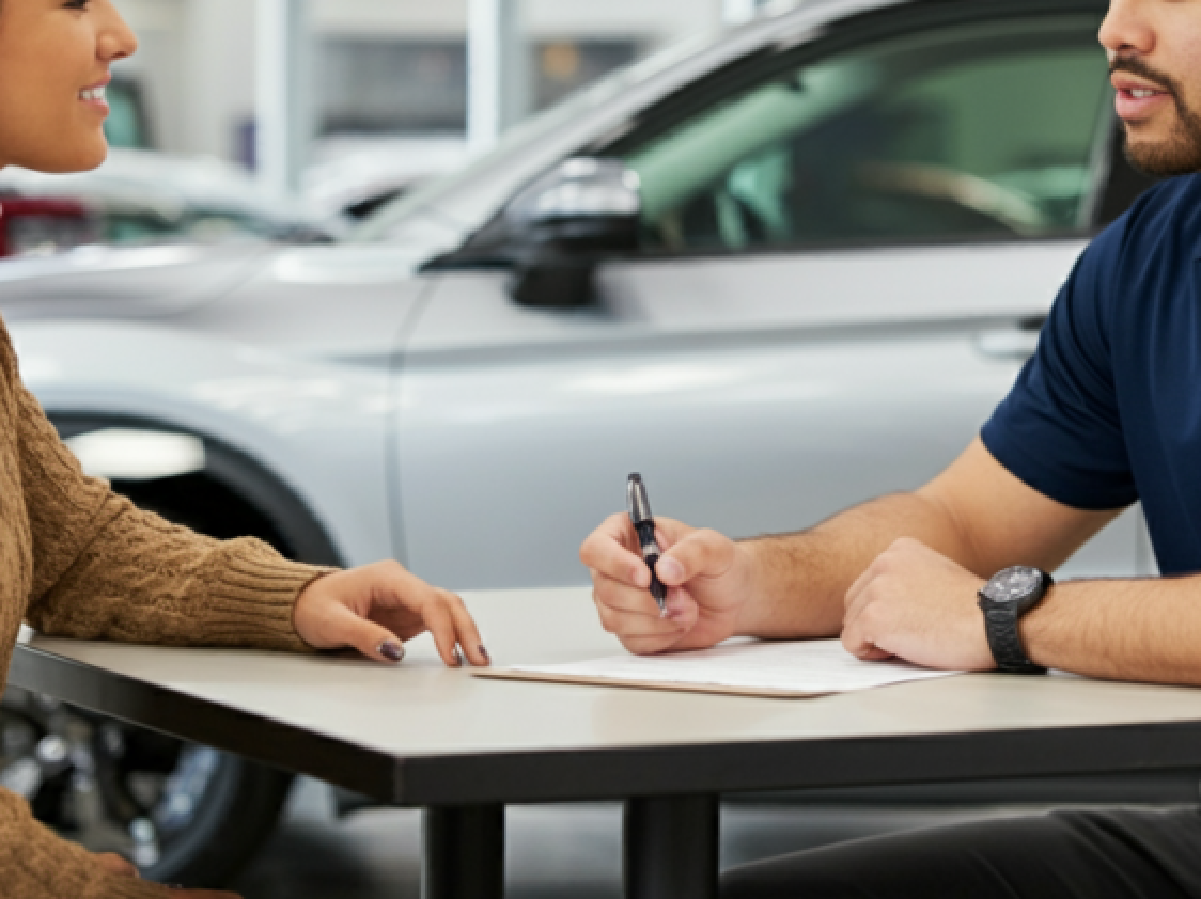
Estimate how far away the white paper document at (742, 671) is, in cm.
186.1
